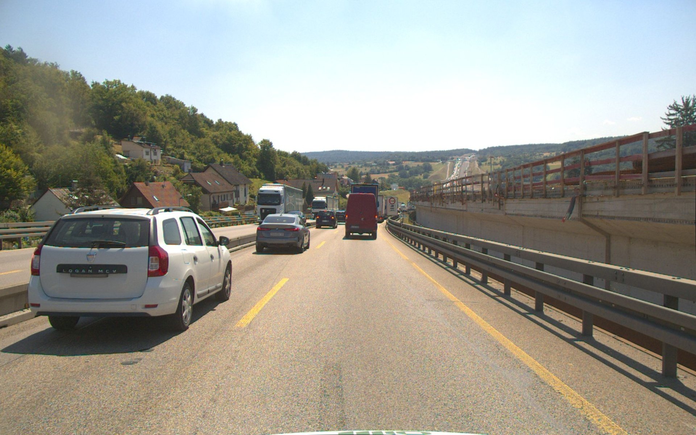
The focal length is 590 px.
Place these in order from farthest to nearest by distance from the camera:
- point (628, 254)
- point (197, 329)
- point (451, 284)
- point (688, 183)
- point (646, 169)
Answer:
1. point (628, 254)
2. point (646, 169)
3. point (688, 183)
4. point (451, 284)
5. point (197, 329)

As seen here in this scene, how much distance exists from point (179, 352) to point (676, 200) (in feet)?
45.5

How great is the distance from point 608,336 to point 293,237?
1407cm

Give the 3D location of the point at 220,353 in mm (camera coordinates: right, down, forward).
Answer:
(-1445, 1447, 6347)

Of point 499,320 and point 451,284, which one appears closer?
point 499,320

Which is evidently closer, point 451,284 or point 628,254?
point 451,284

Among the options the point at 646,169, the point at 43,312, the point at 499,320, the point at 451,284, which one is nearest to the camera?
the point at 43,312

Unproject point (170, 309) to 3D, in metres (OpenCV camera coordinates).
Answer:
(-2.12, 1.06, 6.79)

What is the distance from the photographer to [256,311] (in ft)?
29.9

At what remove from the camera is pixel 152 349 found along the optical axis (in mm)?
6486

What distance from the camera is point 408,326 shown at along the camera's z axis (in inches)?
322

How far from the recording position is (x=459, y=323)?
27.6 ft

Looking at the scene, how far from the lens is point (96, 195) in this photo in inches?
2969

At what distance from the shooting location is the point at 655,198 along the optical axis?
1646 cm

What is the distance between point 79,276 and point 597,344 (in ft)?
19.8

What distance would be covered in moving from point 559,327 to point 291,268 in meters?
9.13

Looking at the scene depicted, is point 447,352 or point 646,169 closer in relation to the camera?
point 447,352

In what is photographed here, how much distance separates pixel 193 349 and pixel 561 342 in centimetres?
440

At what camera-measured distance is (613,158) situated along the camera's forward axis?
61.4 feet

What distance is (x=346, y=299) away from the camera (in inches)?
412

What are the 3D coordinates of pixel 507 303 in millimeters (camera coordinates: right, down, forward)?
(2729, 1517, 10388)

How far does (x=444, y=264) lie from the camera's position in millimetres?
18440

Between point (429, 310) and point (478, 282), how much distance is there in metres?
4.56
